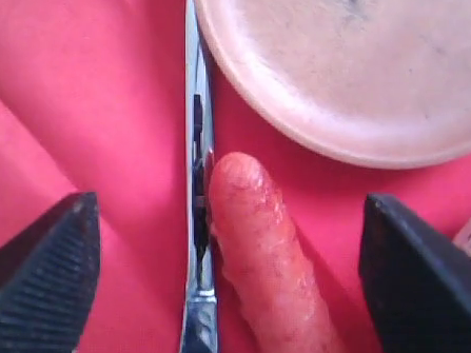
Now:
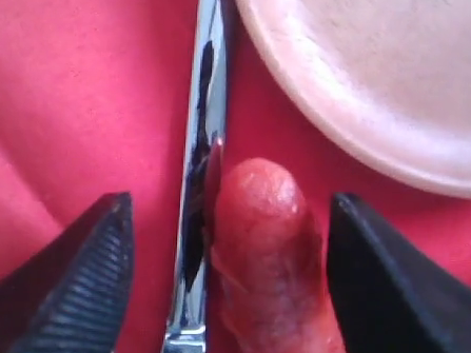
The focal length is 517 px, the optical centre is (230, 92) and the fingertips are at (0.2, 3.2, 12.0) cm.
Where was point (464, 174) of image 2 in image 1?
[389, 151]
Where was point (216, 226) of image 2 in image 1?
[211, 203]
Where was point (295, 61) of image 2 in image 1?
[255, 82]
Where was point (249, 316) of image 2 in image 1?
[239, 266]
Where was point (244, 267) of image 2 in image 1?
[231, 229]
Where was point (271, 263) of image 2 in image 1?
[249, 223]
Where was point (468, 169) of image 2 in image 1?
[392, 147]
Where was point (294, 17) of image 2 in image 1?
[251, 51]
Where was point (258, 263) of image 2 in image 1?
[240, 224]
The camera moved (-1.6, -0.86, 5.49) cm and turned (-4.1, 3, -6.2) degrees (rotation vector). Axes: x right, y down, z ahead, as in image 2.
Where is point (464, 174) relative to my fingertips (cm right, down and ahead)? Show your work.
Match in image 1: (389, 151)
Lens distortion: small
Corrected for the turn = (389, 151) rotated by (4.1, -3, 6.2) degrees = (354, 128)
Shift in x = 354 − 464 = -110 px
Pixels from centre = 354 − 230 = 124 px
Depth = (focal length × move right − pixels from centre × move ahead) ÷ shift = (517 × (-1.6) − 124 × 5.49) ÷ (-110) = (-827.2 − 680.76) ÷ (-110) = -1507.96 ÷ (-110) = 13.7 cm
Right of the camera = (x − centre x) × depth ÷ focal length = (464 − 230) × 13.7 ÷ 517 = 6.2 cm
Down from the camera = (y − centre y) × depth ÷ focal length = (174 − 92) × 13.7 ÷ 517 = 2.2 cm
From the fingertips = (right, down, depth) − fingertips = (6.2, 2.2, 13.7) − (0.2, 3.2, 12.0) = (6.0, -1.0, 1.7) cm
Between the fingers? no
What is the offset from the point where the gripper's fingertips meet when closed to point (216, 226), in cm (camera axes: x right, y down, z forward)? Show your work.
Match in image 1: (211, 203)
Lens distortion: small
Corrected for the turn = (211, 203) rotated by (4.1, -3, 6.2) degrees = (174, 161)
Shift in y = 161 − 226 = -65 px
Pixels from centre = 161 − 92 = 69 px
Depth = (focal length × move down − pixels from centre × move ahead) ÷ shift = (517 × (-0.86) − 69 × 5.49) ÷ (-65) = (-444.62 − 378.81) ÷ (-65) = -823.43 ÷ (-65) = 12.7 cm
Right of the camera = (x − centre x) × depth ÷ focal length = (216 − 230) × 12.7 ÷ 517 = -0.3 cm
Down from the camera = (y − centre y) × depth ÷ focal length = (226 − 92) × 12.7 ÷ 517 = 3.3 cm
From the fingertips = (right, down, depth) − fingertips = (-0.3, 3.3, 12.7) − (0.2, 3.2, 12.0) = (-0.5, 0.1, 0.7) cm
Between the fingers? maybe
